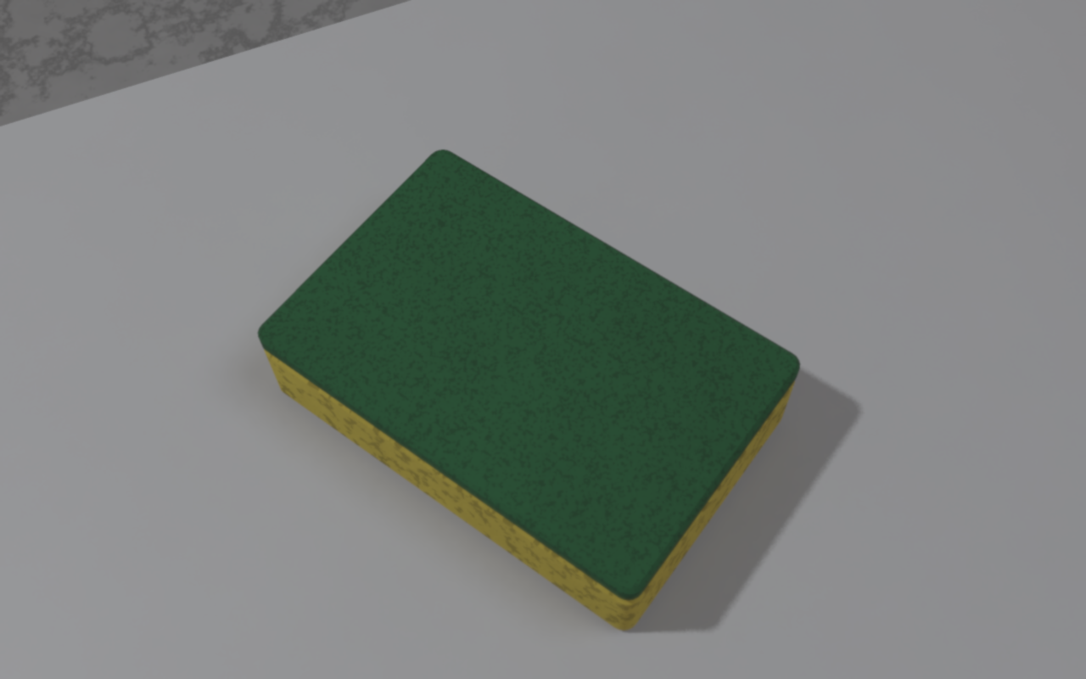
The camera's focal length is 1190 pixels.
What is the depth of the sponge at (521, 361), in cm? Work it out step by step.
Physical size ≈ 11.3 cm
Endpoints: (347, 238), (721, 503)
Apparent size = sqrt((721 - 347)^2 + (503 - 238)^2) = 458 px
Distance from the camera = focal length * physical size / apparent size = 1190 * 11.3 / 458 = 29.4 cm
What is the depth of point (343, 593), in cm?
28.3
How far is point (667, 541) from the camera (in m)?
0.26
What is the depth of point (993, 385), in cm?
30.9
